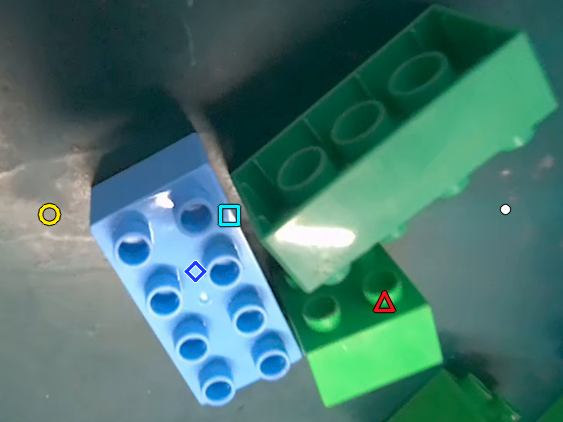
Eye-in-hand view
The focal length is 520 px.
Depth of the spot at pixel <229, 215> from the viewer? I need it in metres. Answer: about 0.125 m
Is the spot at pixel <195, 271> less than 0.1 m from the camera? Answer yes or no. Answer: no
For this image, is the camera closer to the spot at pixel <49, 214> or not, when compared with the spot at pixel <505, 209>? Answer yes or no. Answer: yes
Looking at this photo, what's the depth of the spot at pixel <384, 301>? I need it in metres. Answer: about 0.142 m
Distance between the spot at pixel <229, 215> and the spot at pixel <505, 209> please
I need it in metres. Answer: about 0.090 m
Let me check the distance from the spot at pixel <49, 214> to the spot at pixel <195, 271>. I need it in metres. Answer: about 0.042 m
